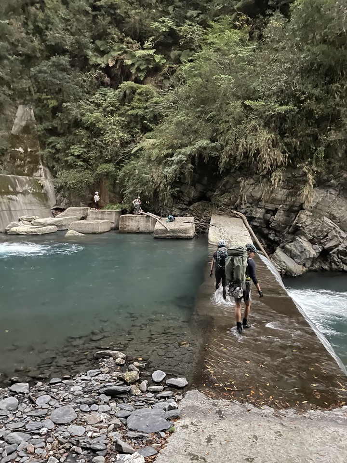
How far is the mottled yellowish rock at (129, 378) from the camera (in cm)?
358.8
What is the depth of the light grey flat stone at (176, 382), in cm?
349.0
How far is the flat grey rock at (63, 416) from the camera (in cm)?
295.3
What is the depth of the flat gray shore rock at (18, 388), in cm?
352.7
